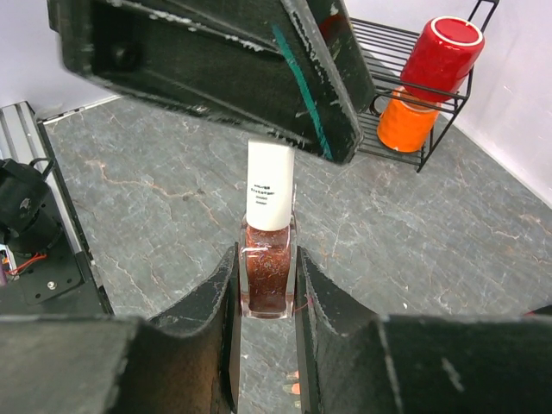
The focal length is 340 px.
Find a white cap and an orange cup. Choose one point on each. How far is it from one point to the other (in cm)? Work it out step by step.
White cap: at (270, 185), depth ≈ 10.8 cm
Orange cup: at (405, 125), depth ≈ 56.6 cm
Gap in the image plane ≈ 25.9 cm
Depth gap = 56.6 - 10.8 = 45.8 cm
Distance = sqrt(gap in the image plane^2 + depth gap^2) = sqrt(25.9^2 + 45.8^2) = 52.6 cm
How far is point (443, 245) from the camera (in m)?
0.532
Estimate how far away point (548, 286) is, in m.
0.506
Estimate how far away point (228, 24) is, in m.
0.090
